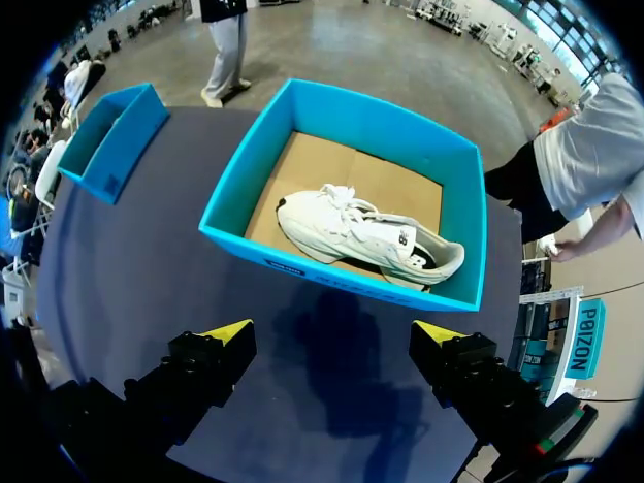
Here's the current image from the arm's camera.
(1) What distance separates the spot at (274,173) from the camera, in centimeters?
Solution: about 39.9 centimeters
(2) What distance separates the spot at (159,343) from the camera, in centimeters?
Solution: about 30.0 centimeters
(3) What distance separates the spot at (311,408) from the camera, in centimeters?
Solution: about 29.7 centimeters
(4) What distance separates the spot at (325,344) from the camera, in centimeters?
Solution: about 33.2 centimeters
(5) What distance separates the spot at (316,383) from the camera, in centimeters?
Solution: about 31.2 centimeters
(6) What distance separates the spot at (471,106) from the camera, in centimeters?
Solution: about 173.8 centimeters
